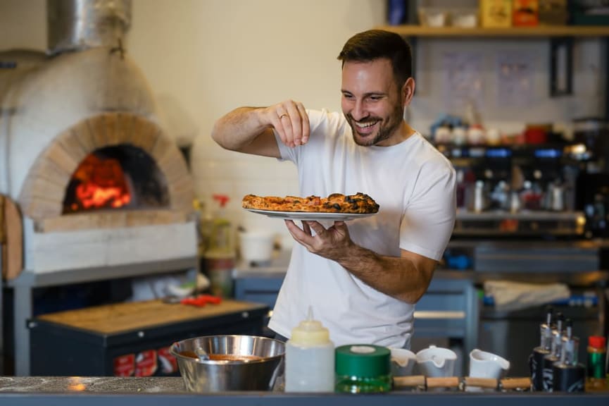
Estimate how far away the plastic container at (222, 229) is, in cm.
449.2
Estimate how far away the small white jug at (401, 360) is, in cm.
150.3
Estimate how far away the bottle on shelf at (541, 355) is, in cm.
150.1
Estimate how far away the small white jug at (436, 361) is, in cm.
153.0
